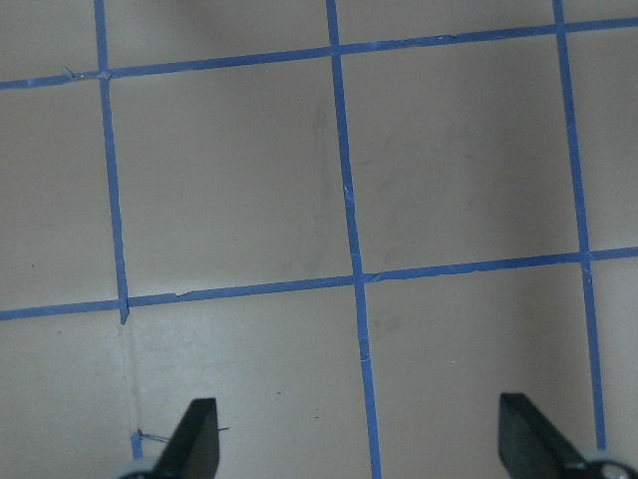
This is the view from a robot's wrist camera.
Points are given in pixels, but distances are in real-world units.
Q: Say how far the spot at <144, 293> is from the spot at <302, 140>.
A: 23.0 cm
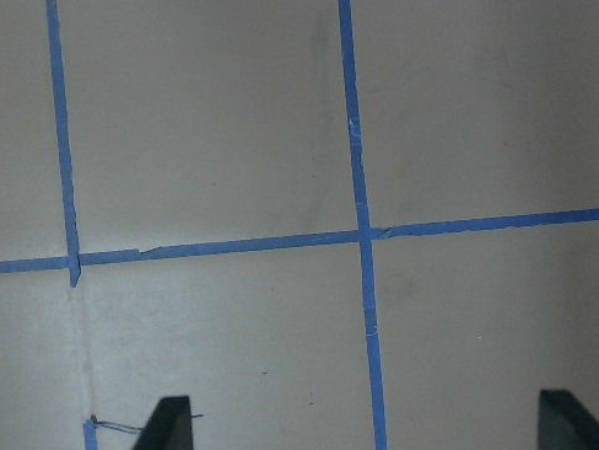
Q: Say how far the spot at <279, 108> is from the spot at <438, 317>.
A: 22.2 cm
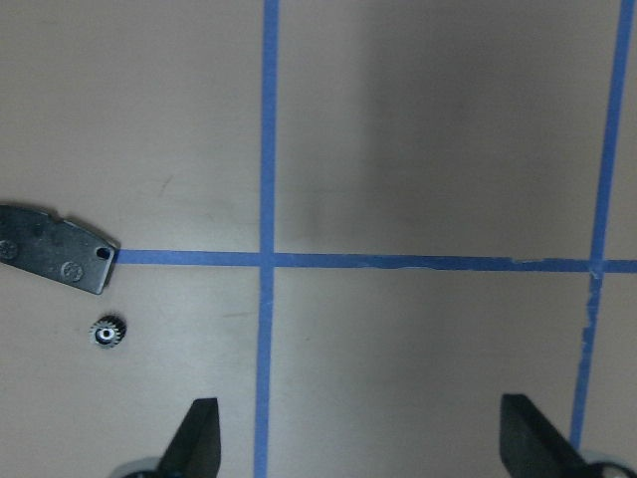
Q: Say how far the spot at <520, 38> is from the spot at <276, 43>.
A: 16.5 cm
